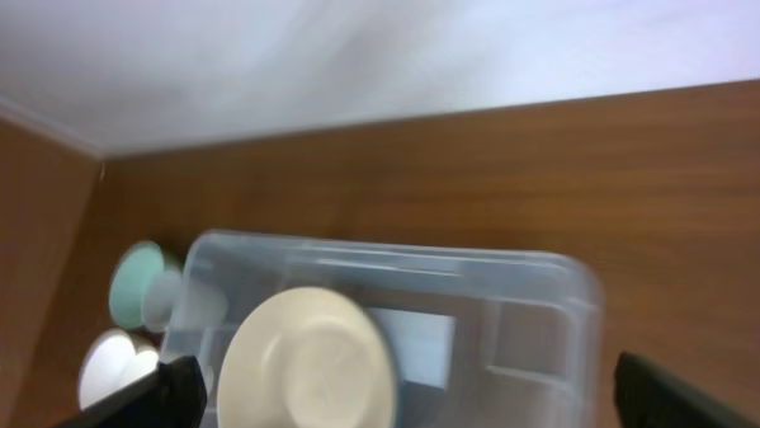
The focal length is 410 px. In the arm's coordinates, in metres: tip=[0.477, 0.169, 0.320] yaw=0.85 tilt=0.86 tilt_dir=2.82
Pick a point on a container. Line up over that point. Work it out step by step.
Container: at (511, 404)
Spot straight below the gripper: (548, 376)
Error right in the image ≈ -0.036 m
Error up in the image ≈ -0.025 m
Image right, in the arm's axes = (cos(yaw), sin(yaw)) = (cos(0.85), sin(0.85)) = (0.660, 0.751)
Image up, in the arm's axes = (-sin(yaw), cos(yaw)) = (-0.751, 0.660)
Move = error right × image right + error up × image up = -0.036 × (0.660, 0.751) + (-0.025) × (-0.751, 0.660) = (-0.005, -0.044) m
New position = tip + move = (0.477, 0.169) + (-0.005, -0.044) = (0.472, 0.125) m
Length of the move = √((-0.005)² + (-0.044)²) = 0.044 m
Already lined up (within 0.02 m)? 0.044 ≥ 0.02, so no
